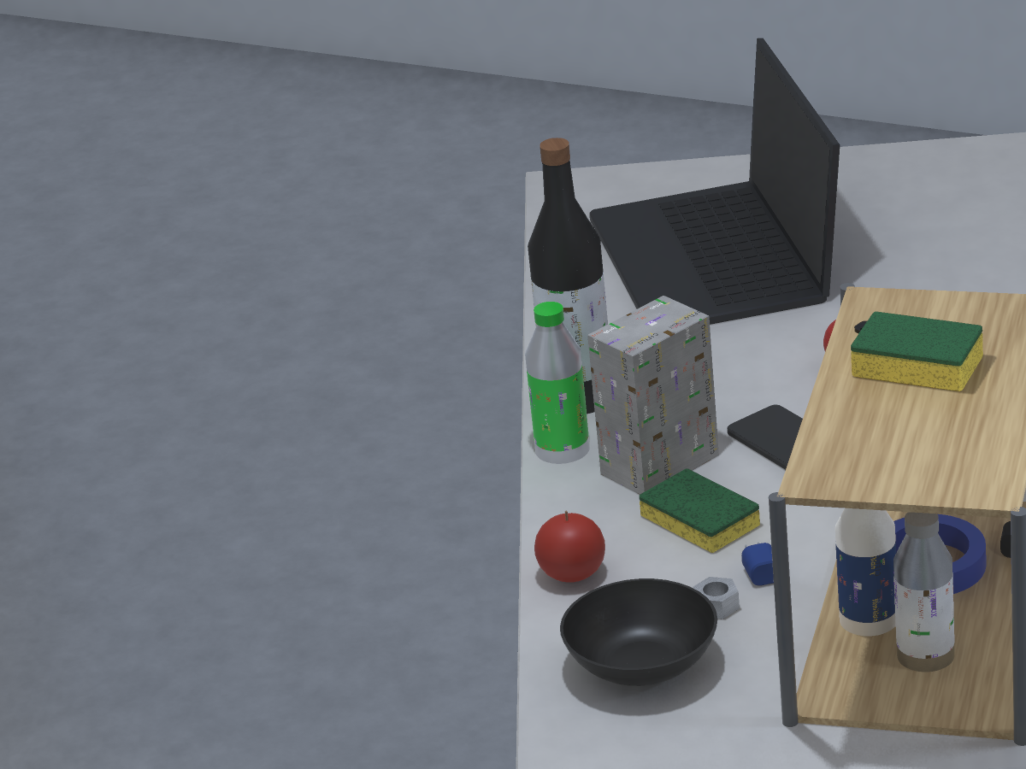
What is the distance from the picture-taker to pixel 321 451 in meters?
5.067

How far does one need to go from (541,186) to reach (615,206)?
0.418 ft

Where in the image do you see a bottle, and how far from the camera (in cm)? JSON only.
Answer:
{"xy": [556, 389], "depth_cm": 312.2}

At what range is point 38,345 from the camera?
17.954ft

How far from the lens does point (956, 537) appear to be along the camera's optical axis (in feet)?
9.665

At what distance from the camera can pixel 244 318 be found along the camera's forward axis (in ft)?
18.006

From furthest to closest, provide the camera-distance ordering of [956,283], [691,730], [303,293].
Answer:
[303,293], [956,283], [691,730]

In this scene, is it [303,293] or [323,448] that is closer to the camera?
[323,448]

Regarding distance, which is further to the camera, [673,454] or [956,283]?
[956,283]

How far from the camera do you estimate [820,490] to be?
2633mm

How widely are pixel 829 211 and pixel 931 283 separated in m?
0.161

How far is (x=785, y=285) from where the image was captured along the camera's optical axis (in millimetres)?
3421

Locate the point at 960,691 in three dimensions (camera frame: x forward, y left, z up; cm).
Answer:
(275.6, -40.2, -27.6)

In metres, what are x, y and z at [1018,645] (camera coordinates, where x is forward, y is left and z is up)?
(2.638, -0.435, -0.225)

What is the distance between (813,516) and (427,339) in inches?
93.40

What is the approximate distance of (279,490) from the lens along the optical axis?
4.975 metres

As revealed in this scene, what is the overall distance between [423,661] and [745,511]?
1.582 meters

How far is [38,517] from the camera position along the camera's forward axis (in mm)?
4973
